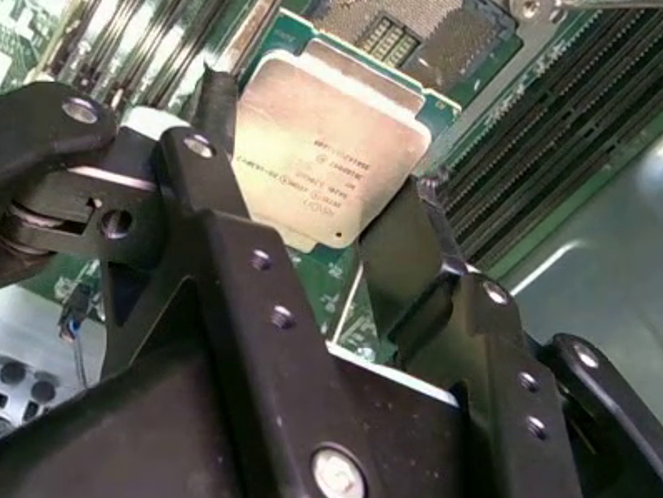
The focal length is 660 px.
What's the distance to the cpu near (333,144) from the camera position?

Roughly 14.2 centimeters.

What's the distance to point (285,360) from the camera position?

Roughly 7.2 centimeters.

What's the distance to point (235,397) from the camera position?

Roughly 6.9 centimeters.

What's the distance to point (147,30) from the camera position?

Roughly 17.7 centimeters.

